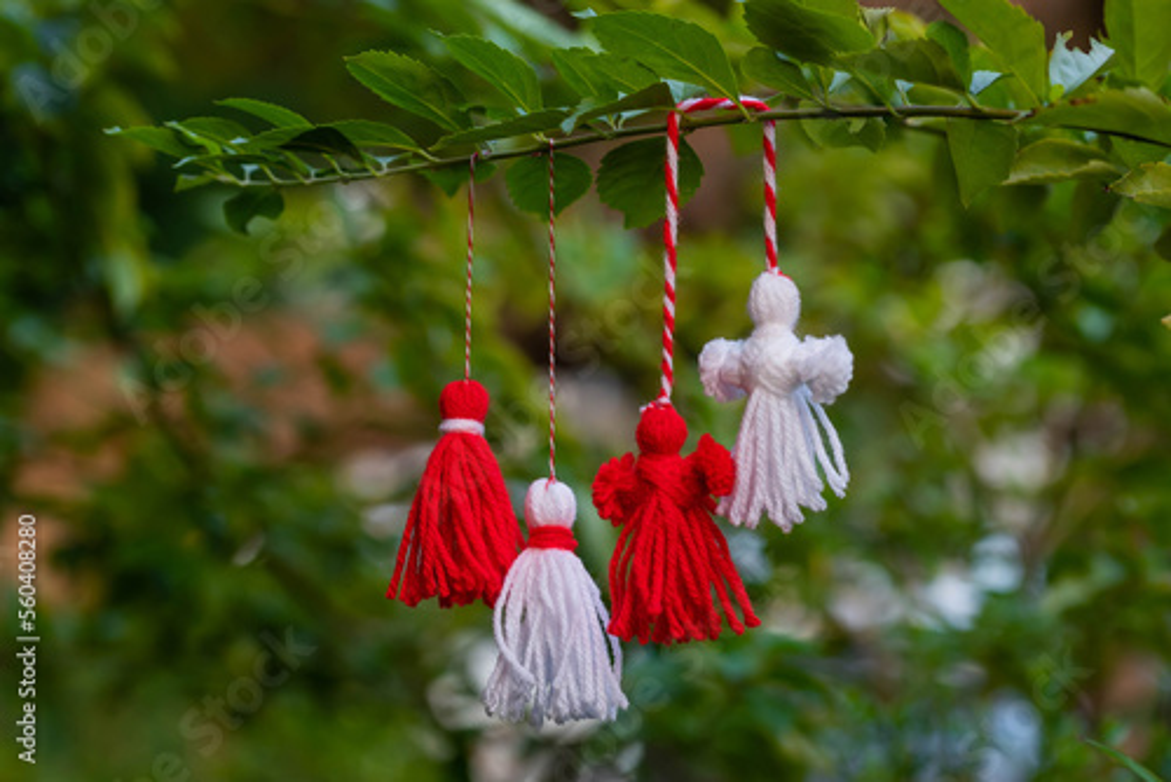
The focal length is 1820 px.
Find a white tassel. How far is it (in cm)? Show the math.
Position in the image: (781, 408)
Edge pixels: (774, 272), (785, 530)
Size in the image = sqrt((785 - 774)**2 + (530 - 272)**2) = 258 px
True size ~ 8.2 cm
Depth = focal length * true size / size in the image = 1820 * 8.2 / 258 = 57.8 cm
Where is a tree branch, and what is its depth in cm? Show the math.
Position in the image: (624, 134)
Edge pixels: (216, 176), (1024, 113)
Size in the image = sqrt((1024 - 216)**2 + (176 - 113)**2) = 810 px
True size ~ 25.5 cm
Depth = focal length * true size / size in the image = 1820 * 25.5 / 810 = 57.3 cm
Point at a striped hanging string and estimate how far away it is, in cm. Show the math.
Position in the image: (551, 321)
Edge pixels: (551, 139), (553, 478)
Size in the image = sqrt((553 - 551)**2 + (478 - 139)**2) = 339 px
True size ~ 11.4 cm
Depth = focal length * true size / size in the image = 1820 * 11.4 / 339 = 61.2 cm
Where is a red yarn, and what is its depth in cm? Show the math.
Position in the image: (670, 537)
Edge pixels: (656, 403), (680, 640)
Size in the image = sqrt((680 - 656)**2 + (640 - 403)**2) = 238 px
True size ~ 7.7 cm
Depth = focal length * true size / size in the image = 1820 * 7.7 / 238 = 58.9 cm
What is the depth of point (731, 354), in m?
0.597
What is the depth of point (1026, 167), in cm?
56.4
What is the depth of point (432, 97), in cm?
59.1
